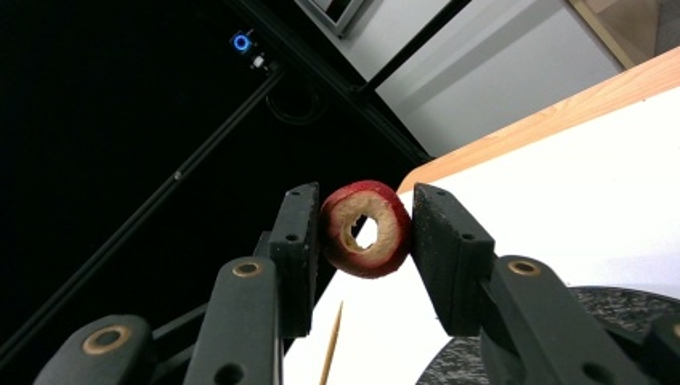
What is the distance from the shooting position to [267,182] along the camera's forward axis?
1.490 m

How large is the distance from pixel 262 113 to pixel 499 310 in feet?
5.127

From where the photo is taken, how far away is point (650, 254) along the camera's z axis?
0.198 metres

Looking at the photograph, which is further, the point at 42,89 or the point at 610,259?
the point at 42,89

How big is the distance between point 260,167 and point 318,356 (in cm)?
114.2

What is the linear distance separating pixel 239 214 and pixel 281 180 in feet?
0.760

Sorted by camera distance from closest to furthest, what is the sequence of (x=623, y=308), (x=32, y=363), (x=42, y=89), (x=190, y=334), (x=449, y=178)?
(x=190, y=334)
(x=623, y=308)
(x=449, y=178)
(x=32, y=363)
(x=42, y=89)

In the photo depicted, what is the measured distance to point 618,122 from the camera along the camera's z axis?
0.290m

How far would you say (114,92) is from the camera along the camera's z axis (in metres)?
1.296

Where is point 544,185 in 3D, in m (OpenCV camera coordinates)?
(0.184, -0.006, 0.311)

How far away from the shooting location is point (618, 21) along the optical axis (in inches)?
45.92

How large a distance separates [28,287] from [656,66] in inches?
61.56

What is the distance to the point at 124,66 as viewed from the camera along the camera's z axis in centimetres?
132.5

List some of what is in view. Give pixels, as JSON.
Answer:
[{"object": "red fruit ring", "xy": [366, 230]}]

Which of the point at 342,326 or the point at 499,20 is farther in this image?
the point at 499,20

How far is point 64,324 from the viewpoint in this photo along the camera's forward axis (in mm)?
1112

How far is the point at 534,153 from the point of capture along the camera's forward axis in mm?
356

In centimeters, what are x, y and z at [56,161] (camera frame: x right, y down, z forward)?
(-97.0, -10.6, 118.9)
